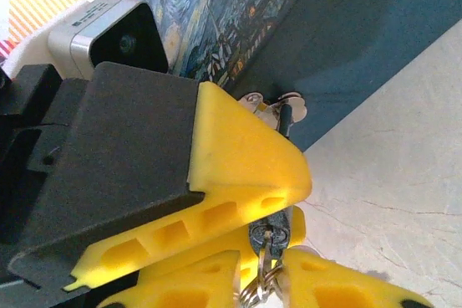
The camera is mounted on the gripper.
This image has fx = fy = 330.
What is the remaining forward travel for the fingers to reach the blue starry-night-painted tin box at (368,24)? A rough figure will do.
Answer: 2 inches or so.
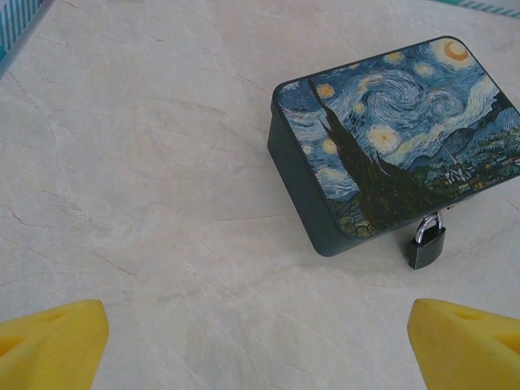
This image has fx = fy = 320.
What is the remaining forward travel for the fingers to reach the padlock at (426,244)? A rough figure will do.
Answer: 5 inches or so.
